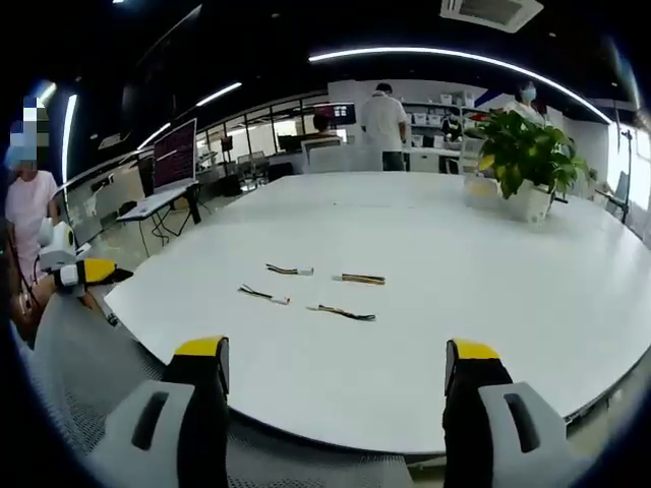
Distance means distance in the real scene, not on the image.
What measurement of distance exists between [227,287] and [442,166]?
3.172 m

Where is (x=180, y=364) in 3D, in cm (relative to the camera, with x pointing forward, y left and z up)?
(7.0, 6.9, -5.3)

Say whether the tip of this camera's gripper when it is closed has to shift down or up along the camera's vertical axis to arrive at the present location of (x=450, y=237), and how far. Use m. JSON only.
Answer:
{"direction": "up", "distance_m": 0.078}

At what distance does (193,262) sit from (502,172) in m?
0.808

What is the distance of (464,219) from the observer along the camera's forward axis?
0.480 m

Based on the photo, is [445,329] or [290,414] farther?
[445,329]

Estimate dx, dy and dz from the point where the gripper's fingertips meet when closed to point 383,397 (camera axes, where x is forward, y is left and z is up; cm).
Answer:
(3.5, -3.7, -8.4)

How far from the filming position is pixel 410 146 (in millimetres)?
2797

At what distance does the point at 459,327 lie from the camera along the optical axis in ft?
0.705

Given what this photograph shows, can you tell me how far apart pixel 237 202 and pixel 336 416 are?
2.911 feet

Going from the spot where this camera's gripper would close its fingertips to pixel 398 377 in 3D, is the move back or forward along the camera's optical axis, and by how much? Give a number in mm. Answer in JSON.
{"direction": "forward", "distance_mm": 51}

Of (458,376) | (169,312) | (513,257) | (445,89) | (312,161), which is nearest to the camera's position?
(458,376)

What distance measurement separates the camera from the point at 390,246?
0.400 m

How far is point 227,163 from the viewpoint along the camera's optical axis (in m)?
4.624

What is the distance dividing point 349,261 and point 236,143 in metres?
6.238

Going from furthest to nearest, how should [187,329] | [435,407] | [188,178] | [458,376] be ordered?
[188,178] > [187,329] > [435,407] > [458,376]

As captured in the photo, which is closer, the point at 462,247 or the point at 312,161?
the point at 462,247

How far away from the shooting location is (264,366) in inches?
8.02

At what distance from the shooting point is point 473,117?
4.060 metres

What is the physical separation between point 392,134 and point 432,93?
149.69 inches

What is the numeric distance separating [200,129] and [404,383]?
6.958 metres

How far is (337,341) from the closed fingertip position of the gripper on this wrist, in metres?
0.114

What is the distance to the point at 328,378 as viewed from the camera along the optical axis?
18.8cm

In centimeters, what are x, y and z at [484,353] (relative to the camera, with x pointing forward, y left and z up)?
(7.7, -7.5, -5.2)

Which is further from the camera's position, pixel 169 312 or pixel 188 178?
pixel 188 178

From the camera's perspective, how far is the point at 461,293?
26.4cm

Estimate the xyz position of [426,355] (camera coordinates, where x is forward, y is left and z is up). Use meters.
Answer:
(0.194, -0.101, -0.115)
